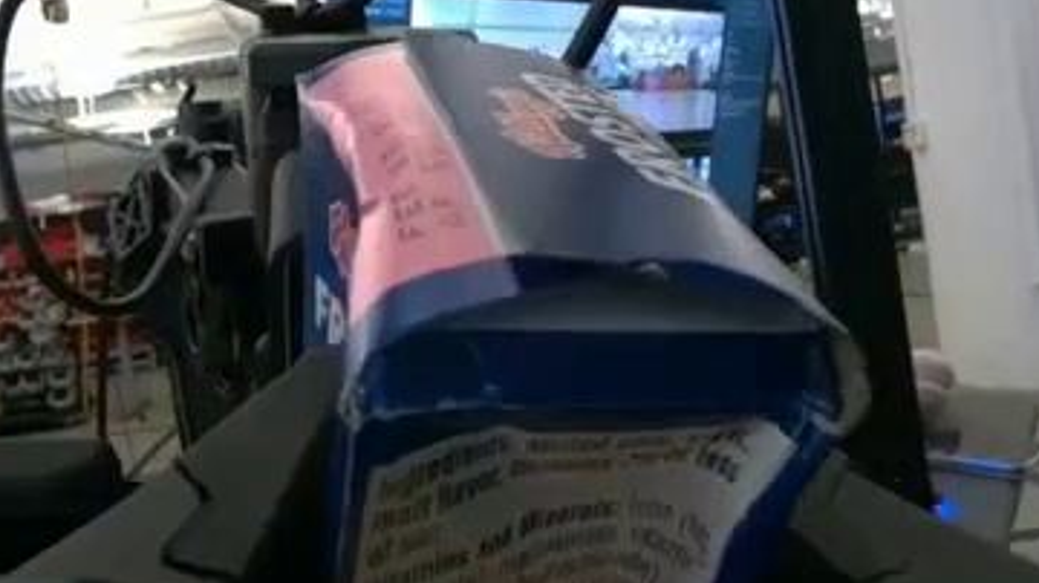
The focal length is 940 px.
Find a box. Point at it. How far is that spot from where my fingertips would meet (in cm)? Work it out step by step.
Where the fingertips would meet: at (481, 388), depth ≈ 11.0 cm
Box: at (601, 399), depth ≈ 6.6 cm
Forward = object depth - fingertip depth = 6.6 - 11.0 = -4.4 cm
Right of the fingertips ≈ 0.5 cm
Down from the fingertips ≈ -0.7 cm
Straight-line distance = √(forward² + right² + down²) = √((-4.4)² + 0.5² + (-0.7)²) = 4.5 cm
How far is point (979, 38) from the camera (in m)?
3.710
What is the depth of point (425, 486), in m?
0.067
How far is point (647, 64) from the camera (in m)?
1.098
